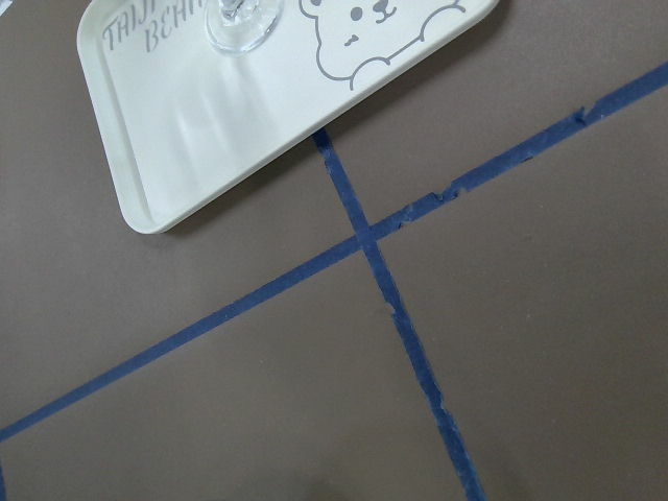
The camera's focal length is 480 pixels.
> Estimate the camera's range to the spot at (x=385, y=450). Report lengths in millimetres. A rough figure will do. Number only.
271
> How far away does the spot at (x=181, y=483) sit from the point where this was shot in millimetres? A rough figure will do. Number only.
334
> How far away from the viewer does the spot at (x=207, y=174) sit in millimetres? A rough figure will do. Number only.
346
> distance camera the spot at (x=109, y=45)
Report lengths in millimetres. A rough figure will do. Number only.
409
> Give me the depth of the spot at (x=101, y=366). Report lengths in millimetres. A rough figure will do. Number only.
380
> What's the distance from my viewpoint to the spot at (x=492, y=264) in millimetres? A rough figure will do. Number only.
255
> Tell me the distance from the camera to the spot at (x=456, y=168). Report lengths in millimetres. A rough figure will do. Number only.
269
